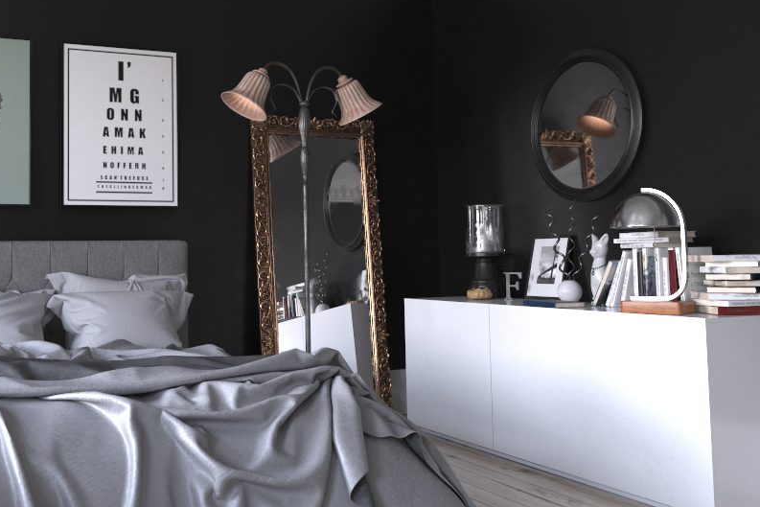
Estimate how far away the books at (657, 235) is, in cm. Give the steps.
Edge pixels: (619, 235), (695, 233)
Real span: about 39.2 cm
Span in pixels = sqrt((695 - 619)^2 + (235 - 233)^2) = 76 px
Focal length: about 850 px
Depth = focal length * real span / span in pixels = 850 * 39.2 / 76 = 438.4 cm
